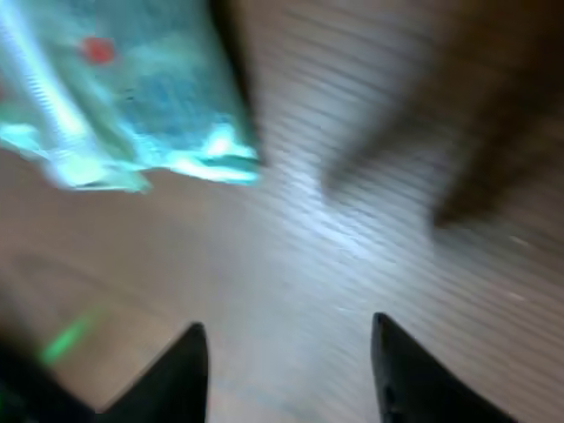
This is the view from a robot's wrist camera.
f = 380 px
> Which object, the surface at (515, 319) or the surface at (153, 374), has more distance to the camera? Tell me briefly.
The surface at (515, 319) is farther.
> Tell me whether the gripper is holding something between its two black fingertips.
No, there is nothing between the fingertips.
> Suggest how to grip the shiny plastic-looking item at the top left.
Gently, without tearing it
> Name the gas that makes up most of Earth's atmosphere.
Nitrogen
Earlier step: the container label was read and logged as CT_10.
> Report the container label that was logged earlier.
The container label logged earlier was CT_10.
> What's the z-distance of the blurred packet at pixel (129, 107) from the camera? Tell me briefly.
8.8 cm or so.
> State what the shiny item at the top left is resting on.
A brown surface
